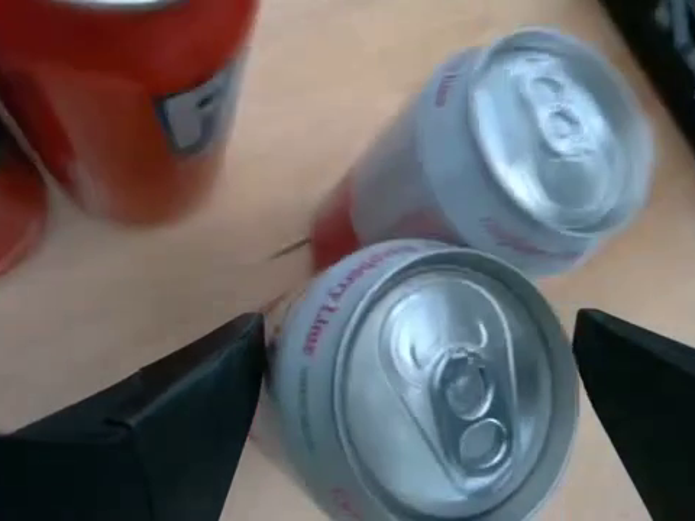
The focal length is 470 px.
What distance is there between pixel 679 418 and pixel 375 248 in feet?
0.197

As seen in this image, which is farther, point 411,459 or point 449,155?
point 449,155

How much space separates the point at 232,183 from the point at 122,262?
54 millimetres

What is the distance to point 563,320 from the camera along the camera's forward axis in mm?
246

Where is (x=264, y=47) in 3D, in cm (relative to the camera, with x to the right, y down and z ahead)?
(-3.9, -10.1, 22.6)

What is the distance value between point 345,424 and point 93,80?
7.9 cm

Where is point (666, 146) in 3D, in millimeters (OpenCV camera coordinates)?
(218, -78, 309)

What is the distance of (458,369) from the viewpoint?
0.279 ft

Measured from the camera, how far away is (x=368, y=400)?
0.080 m

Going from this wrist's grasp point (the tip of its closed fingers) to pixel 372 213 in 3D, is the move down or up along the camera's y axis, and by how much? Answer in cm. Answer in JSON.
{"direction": "up", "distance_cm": 3.3}

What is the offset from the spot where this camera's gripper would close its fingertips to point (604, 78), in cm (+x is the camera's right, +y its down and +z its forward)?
(4.8, -6.4, 0.6)

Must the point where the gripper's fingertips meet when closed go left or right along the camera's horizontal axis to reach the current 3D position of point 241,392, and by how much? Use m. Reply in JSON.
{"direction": "left", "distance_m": 0.037}

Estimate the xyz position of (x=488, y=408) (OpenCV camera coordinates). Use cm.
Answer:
(2.6, 2.7, 8.6)

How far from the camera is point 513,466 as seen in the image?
8.6 cm

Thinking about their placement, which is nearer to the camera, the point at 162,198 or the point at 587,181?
the point at 587,181

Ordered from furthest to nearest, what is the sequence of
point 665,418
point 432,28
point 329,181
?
point 432,28, point 329,181, point 665,418

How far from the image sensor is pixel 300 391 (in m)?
0.085

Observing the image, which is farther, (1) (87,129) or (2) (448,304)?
(1) (87,129)

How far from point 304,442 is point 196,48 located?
78 mm

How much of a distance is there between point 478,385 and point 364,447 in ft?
0.079

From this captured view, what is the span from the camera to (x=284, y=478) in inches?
7.34

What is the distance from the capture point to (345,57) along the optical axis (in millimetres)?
240

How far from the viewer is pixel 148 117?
0.352 ft

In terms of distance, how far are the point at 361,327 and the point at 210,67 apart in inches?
2.53

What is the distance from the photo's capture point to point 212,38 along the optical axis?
0.315 ft

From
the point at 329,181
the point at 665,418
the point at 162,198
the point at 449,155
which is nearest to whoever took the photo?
the point at 665,418

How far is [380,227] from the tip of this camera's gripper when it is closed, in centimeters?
4.3
